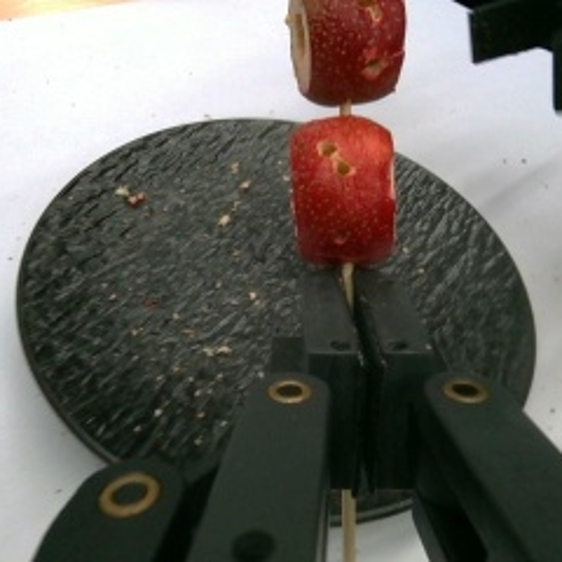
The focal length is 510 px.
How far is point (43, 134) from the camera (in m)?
0.276
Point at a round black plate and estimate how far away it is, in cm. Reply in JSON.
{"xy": [158, 279], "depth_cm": 20.9}
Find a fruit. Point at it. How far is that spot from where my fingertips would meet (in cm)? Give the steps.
Where the fingertips would meet: pixel (339, 315), depth ≈ 11.4 cm
Fruit: pixel (347, 31), depth ≈ 8.8 cm
Forward = object depth − fingertip depth = 8.8 − 11.4 = -2.6 cm
Right of the fingertips ≈ -0.1 cm
Down from the fingertips ≈ -5.1 cm
Total distance = √(forward² + right² + down²) = √((-2.6)² + (-0.1)² + (-5.1)²) = 5.7 cm
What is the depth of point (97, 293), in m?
0.196
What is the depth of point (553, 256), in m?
0.278
